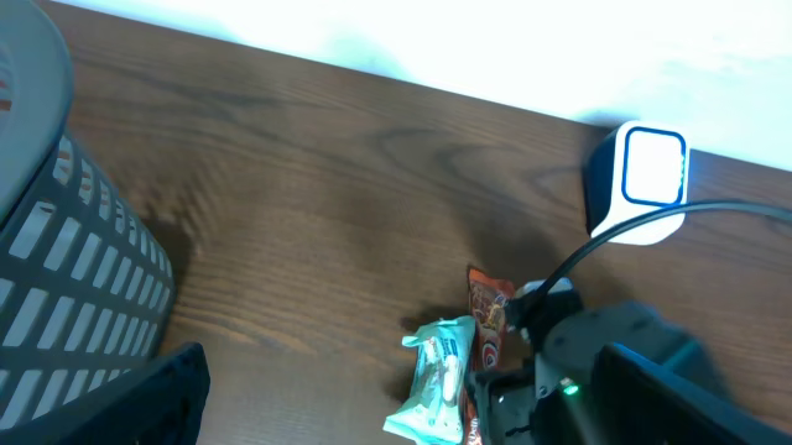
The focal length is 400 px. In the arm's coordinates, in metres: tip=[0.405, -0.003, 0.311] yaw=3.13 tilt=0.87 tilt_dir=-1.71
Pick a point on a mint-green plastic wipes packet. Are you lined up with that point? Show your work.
Mint-green plastic wipes packet: at (427, 419)
Spot straight below the gripper: (345, 385)
Offset right in the image ≈ 0.070 m
Offset up in the image ≈ -0.027 m
Image right, in the arm's axes = (cos(yaw), sin(yaw)) = (cos(3.13), sin(3.13)) = (-1.000, 0.012)
Image up, in the arm's axes = (-sin(yaw), cos(yaw)) = (-0.012, -1.000)
Move = offset right × image right + offset up × image up = 0.070 × (-1.000, 0.012) + (-0.027) × (-0.012, -1.000) = (-0.070, 0.028) m
Goal = tip + move = (0.405, -0.003) + (-0.070, 0.028) = (0.335, 0.025) m
Distance to move = √((-0.070)² + 0.028²) = 0.075 m
Lined up (within 0.02 m)? 0.075 ≥ 0.02, so no
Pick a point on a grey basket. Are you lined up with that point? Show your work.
Grey basket: at (87, 271)
Spot straight below the gripper: (345, 385)
Offset right in the image ≈ -0.157 m
Offset up in the image ≈ 0.055 m
Image right, in the arm's axes = (cos(yaw), sin(yaw)) = (cos(3.13), sin(3.13)) = (-1.000, 0.012)
Image up, in the arm's axes = (-sin(yaw), cos(yaw)) = (-0.012, -1.000)
Move = offset right × image right + offset up × image up = -0.157 × (-1.000, 0.012) + 0.055 × (-0.012, -1.000) = (0.156, -0.057) m
Goal = tip + move = (0.405, -0.003) + (0.156, -0.057) = (0.561, -0.060) m
Distance to move = √(0.156² + (-0.057)²) = 0.166 m
Lined up (within 0.02 m)? 0.166 ≥ 0.02, so no
